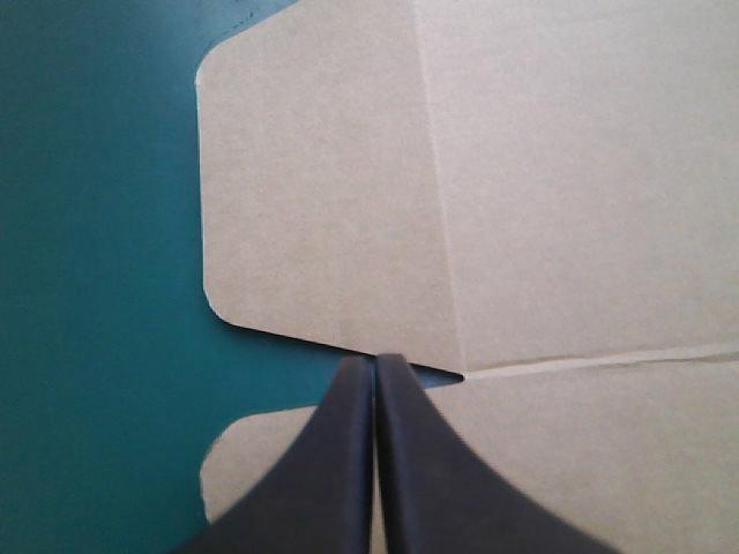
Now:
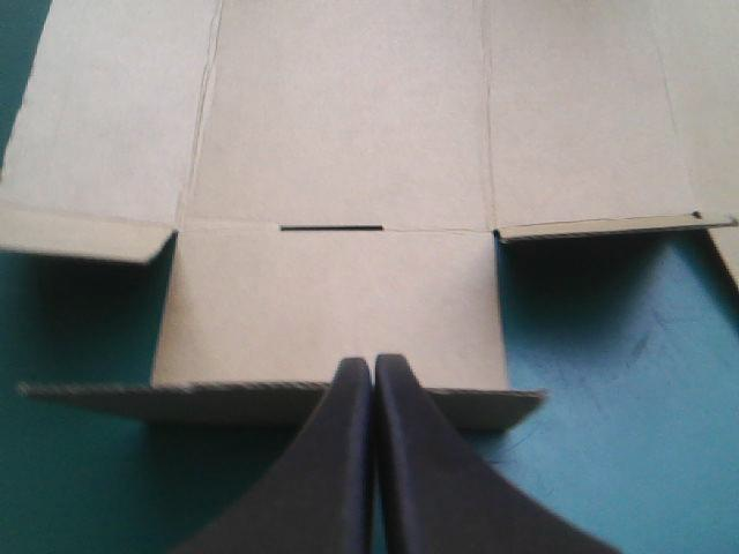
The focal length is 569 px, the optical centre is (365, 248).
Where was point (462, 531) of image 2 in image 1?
on the gripper
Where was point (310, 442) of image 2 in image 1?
on the gripper
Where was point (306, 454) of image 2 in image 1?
on the gripper
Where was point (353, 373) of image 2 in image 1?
on the gripper
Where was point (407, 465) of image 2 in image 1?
on the gripper
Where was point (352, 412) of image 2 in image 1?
on the gripper
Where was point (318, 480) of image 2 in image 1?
on the gripper
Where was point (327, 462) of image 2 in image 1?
on the gripper
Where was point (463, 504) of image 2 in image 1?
on the gripper
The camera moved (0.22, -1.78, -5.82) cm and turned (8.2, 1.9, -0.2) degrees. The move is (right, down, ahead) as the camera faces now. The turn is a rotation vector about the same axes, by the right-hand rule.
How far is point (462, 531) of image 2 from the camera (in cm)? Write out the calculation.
Same point in image 1: it moves with the camera, so can't triangulate
Estimated depth ~ 6.0 cm
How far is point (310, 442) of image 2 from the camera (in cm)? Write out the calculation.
Same point in image 1: it moves with the camera, so can't triangulate
Estimated depth ~ 8.4 cm
